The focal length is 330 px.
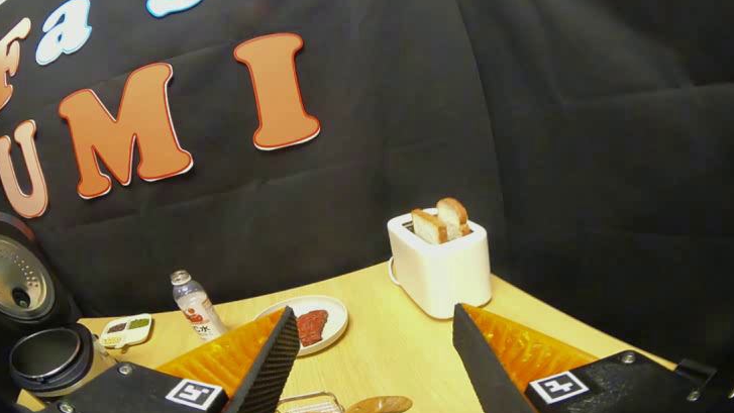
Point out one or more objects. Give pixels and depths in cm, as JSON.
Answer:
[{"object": "table", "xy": [417, 363], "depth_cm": 43.5}]

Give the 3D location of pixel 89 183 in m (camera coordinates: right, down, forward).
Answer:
(-0.709, -0.035, 0.605)

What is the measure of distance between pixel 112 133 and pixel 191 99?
0.769 ft

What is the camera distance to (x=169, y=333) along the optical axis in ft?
2.006

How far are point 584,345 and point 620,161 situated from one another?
0.446 meters

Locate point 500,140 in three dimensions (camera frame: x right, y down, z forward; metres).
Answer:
(0.371, -0.198, 0.837)

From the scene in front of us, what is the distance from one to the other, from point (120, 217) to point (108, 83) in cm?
38.3

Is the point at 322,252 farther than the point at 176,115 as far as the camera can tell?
Yes

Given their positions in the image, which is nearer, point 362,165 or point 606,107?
point 606,107

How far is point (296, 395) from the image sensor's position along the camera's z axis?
408 mm

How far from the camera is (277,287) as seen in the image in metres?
0.811

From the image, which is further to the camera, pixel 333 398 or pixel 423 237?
pixel 423 237

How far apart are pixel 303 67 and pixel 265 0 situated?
22.7 centimetres

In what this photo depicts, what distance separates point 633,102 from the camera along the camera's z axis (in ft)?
1.506

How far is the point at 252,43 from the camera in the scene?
63.0cm

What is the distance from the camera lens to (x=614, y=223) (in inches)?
23.11

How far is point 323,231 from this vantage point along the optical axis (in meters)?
0.803

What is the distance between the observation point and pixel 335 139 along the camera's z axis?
0.750 m
